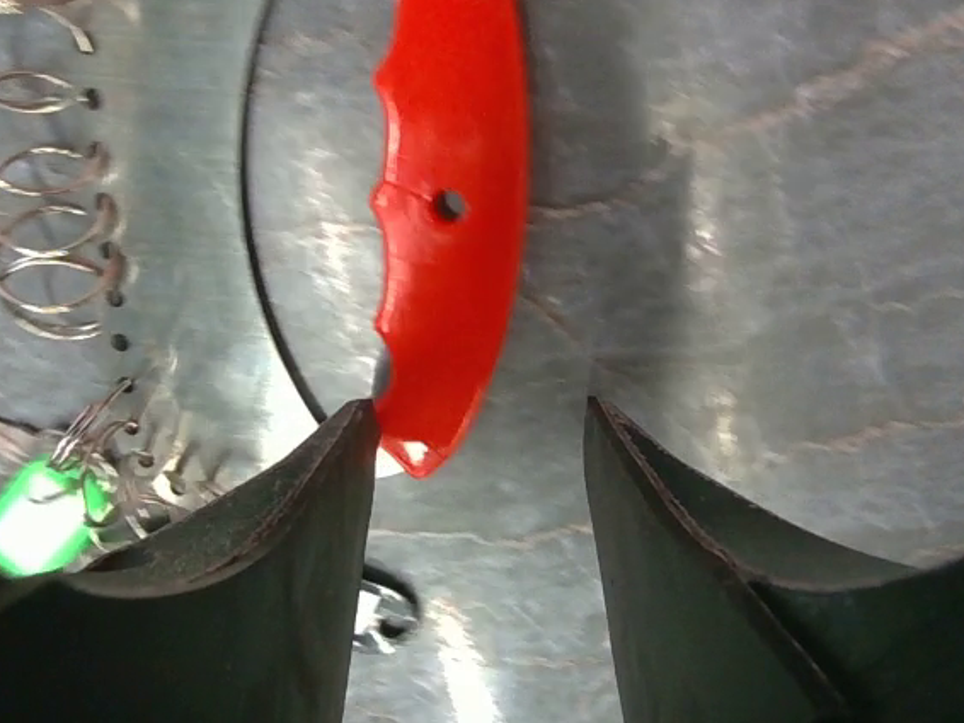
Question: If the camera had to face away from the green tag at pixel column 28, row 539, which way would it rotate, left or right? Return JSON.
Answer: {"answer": "right"}

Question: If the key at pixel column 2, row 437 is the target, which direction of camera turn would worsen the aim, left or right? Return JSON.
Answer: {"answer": "right"}

